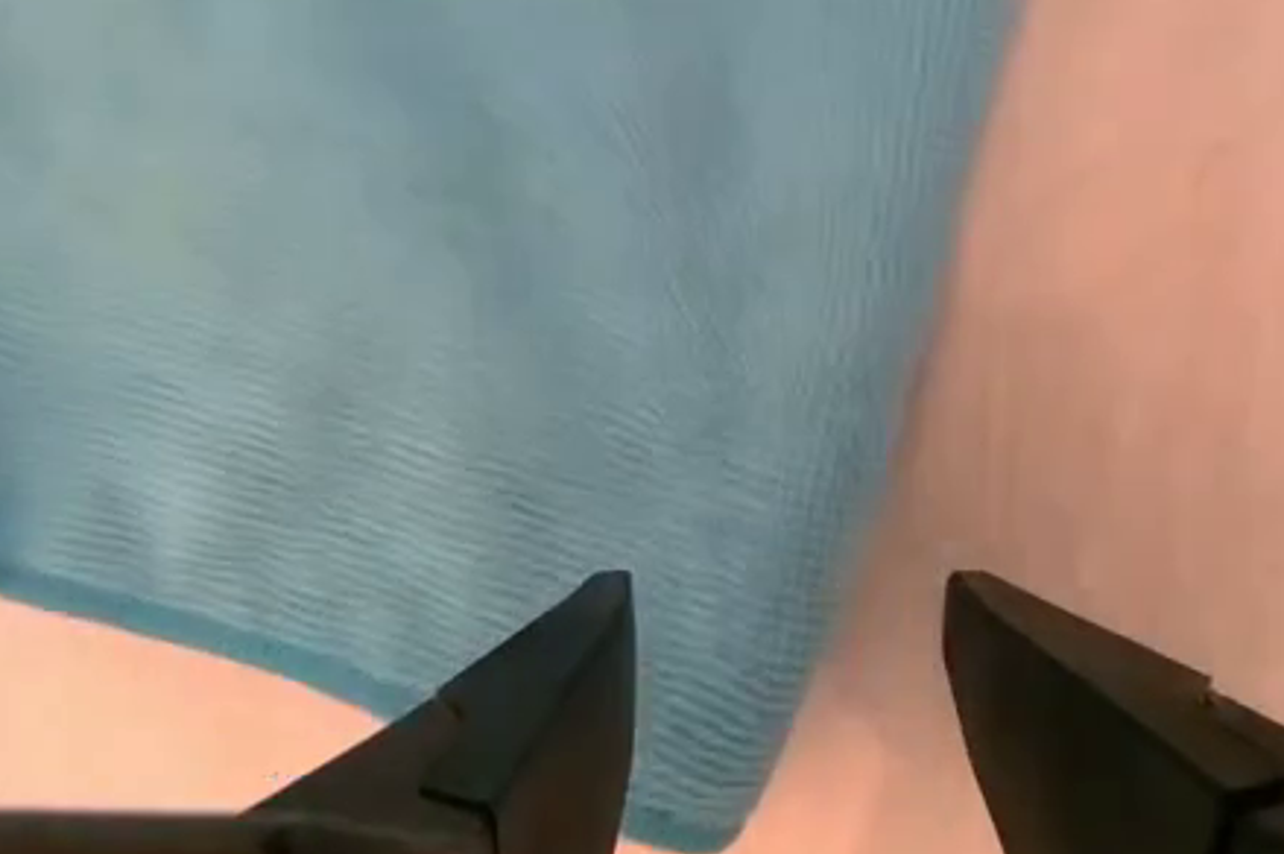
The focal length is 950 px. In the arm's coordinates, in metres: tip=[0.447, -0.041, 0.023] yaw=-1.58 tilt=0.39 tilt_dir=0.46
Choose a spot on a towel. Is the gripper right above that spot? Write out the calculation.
Towel: at (352, 264)
Going straight down, the gripper lands at: (809, 606)
Error right in the image ≈ -0.069 m
Error up in the image ≈ 0.050 m
Image right, in the arm's axes = (cos(yaw), sin(yaw)) = (cos(-1.58), sin(-1.58)) = (-0.009, -1.000)
Image up, in the arm's axes = (-sin(yaw), cos(yaw)) = (1.000, -0.009)
Move = error right * image right + error up * image up = -0.069 * (-0.009, -1.000) + 0.050 * (1.000, -0.009) = (0.051, 0.069) m
New position = tip + move = (0.447, -0.041) + (0.051, 0.069) = (0.498, 0.028) m
Distance to move = sqrt(0.051^2 + 0.069^2) = 0.086 m
Lined up (within 0.02 m)? 0.086 >= 0.02, so no
